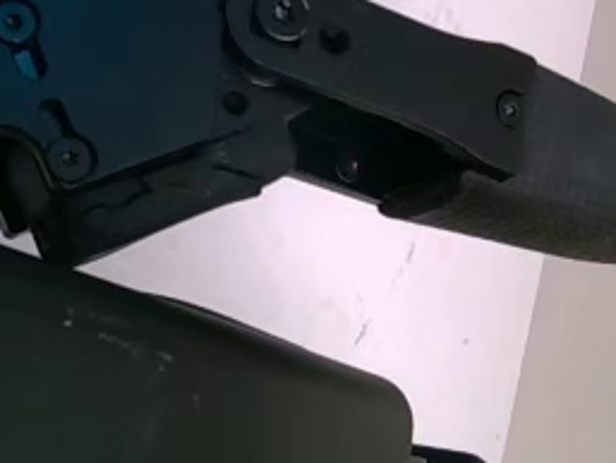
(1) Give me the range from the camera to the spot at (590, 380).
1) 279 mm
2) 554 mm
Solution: 2)
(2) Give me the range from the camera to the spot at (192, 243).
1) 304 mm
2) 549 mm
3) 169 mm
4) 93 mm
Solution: 1)
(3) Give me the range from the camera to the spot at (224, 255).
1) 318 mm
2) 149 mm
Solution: 1)
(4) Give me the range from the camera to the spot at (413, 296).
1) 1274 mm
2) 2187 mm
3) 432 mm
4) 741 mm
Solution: 3)
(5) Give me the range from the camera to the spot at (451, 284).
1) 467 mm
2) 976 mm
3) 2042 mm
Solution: 1)
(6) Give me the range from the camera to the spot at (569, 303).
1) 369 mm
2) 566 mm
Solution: 2)
